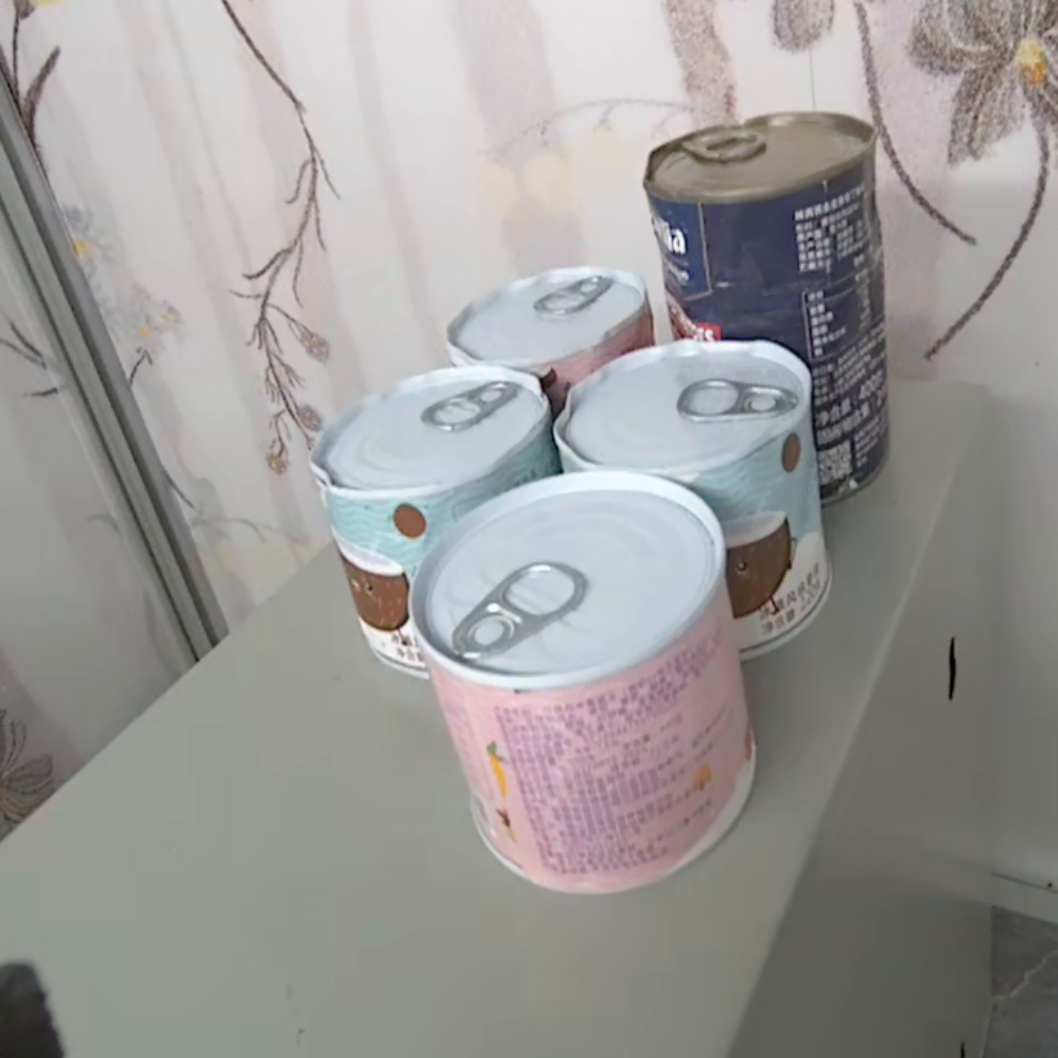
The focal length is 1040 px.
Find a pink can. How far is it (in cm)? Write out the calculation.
Pixel: (565, 611)
Endpoints: (440, 706), (737, 661)
Size in pixels = √((737 - 440)² + (706 - 661)²) = 300 px
Physical size ≈ 6.7 cm
Distance from the camera = focal length · physical size / size in pixels = 1040 · 6.7 / 300 = 23.2 cm
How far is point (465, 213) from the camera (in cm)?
63.0
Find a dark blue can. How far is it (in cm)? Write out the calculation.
Pixel: (759, 189)
Endpoints: (671, 317), (884, 300)
Size in pixels = √((884 - 671)² + (317 - 300)²) = 214 px
Physical size ≈ 6.7 cm
Distance from the camera = focal length · physical size / size in pixels = 1040 · 6.7 / 214 = 32.6 cm
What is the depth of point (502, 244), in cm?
62.8
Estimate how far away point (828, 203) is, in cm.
30.4
